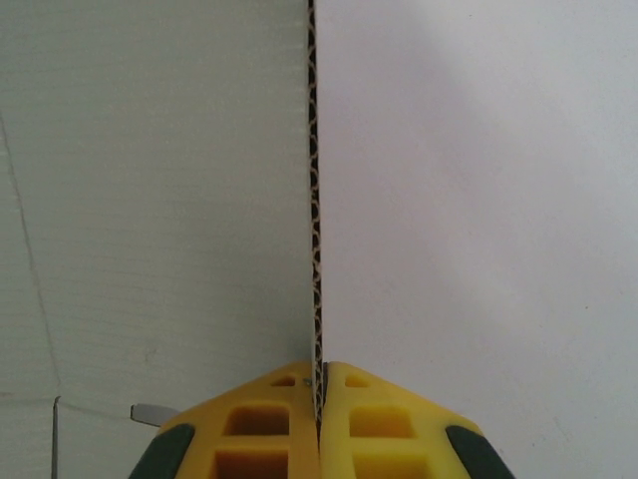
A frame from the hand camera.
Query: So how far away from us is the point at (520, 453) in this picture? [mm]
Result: 185 millimeters
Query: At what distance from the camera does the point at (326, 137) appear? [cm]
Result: 18.1 centimeters
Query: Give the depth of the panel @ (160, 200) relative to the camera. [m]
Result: 0.138 meters
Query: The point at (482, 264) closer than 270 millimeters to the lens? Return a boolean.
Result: True
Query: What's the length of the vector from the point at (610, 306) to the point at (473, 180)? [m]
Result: 0.102 meters
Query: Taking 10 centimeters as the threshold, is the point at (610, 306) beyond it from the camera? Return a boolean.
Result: True
